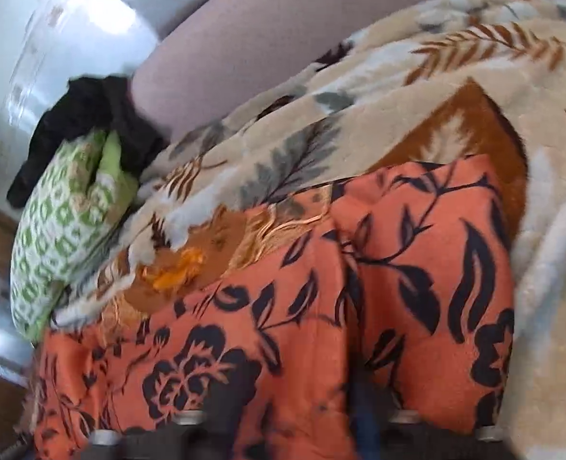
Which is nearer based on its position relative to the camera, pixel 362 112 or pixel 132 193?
pixel 362 112

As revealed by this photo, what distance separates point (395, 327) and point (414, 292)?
0.051ft

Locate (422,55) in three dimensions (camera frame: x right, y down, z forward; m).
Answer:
(0.127, -0.174, 0.224)

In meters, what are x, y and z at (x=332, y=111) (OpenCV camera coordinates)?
(0.044, -0.112, 0.258)

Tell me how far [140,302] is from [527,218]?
298 millimetres

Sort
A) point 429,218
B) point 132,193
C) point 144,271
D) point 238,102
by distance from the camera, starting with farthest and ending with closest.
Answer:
point 132,193 → point 238,102 → point 144,271 → point 429,218

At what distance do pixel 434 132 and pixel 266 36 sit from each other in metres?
0.27

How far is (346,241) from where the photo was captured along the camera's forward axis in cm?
13.9

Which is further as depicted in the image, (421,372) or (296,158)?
(296,158)

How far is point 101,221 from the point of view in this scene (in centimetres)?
38.7

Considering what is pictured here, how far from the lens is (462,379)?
7.9 centimetres

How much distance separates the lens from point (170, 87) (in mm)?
385

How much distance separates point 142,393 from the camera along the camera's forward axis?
5.78 inches

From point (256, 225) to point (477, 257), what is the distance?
14.6 centimetres

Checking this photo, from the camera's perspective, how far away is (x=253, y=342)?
0.14 m

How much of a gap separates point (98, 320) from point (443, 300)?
0.35 m

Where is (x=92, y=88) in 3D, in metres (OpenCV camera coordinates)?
(-0.347, -0.279, 0.418)

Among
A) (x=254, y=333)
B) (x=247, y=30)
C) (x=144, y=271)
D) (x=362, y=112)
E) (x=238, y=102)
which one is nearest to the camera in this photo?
(x=254, y=333)

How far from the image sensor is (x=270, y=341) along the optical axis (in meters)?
0.13

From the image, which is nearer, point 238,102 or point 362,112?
point 362,112

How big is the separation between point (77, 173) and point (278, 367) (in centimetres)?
46.3

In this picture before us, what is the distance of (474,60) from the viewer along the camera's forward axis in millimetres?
183

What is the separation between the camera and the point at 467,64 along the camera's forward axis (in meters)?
0.19
